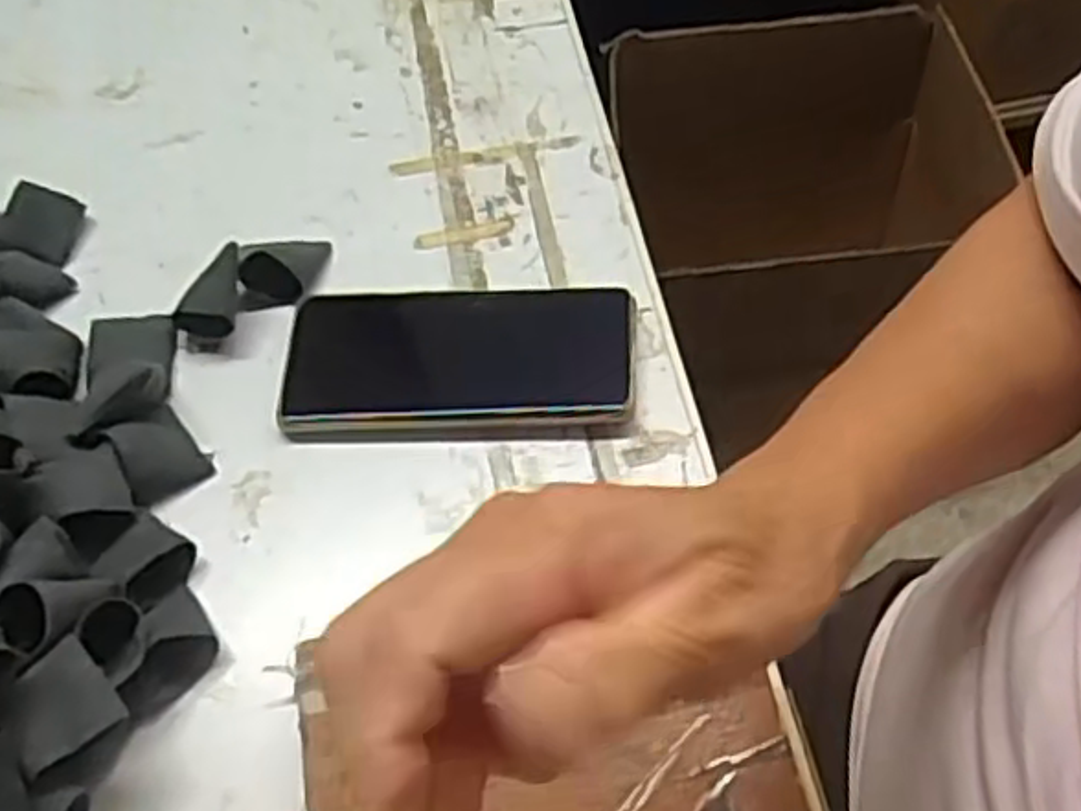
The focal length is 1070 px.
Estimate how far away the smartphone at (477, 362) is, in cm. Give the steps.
Edge pixels: (284, 369), (633, 359)
Real size across the view ≈ 16.5 cm
Apparent size = sqrt((633 - 284)^2 + (369 - 359)^2) = 349 px
Depth = focal length * real size / apparent size = 1070 * 16.5 / 349 = 50.6 cm
